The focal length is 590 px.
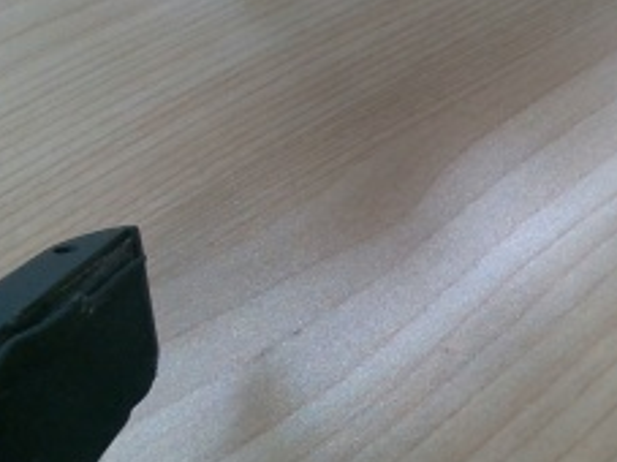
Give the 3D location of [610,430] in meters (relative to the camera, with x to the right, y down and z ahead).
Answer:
(0.060, 0.040, 0.108)

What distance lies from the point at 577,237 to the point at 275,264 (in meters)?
0.07

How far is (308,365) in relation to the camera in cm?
12.5

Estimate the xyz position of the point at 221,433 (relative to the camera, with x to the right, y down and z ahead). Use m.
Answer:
(-0.017, 0.041, 0.123)

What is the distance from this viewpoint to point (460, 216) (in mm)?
132

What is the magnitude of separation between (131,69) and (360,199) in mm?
71

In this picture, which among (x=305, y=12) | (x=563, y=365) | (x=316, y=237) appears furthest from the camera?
(x=305, y=12)

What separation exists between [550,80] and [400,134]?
0.04m

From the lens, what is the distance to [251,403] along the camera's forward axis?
4.88 inches

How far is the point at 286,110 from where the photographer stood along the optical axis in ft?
0.49

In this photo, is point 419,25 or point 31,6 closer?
point 419,25

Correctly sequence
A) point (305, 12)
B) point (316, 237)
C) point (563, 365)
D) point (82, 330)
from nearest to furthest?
point (82, 330)
point (563, 365)
point (316, 237)
point (305, 12)

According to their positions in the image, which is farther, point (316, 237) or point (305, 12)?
point (305, 12)

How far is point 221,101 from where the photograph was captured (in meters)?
0.15

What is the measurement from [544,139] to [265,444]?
0.09 m

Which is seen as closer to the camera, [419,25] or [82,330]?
[82,330]

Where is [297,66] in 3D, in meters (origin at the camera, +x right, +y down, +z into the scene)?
(-0.002, -0.042, 0.155)

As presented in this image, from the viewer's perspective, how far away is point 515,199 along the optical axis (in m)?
0.13

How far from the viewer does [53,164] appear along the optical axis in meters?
0.15

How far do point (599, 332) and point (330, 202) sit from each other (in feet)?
0.22

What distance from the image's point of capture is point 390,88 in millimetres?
148

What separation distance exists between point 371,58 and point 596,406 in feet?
0.33

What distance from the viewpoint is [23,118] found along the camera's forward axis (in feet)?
0.53
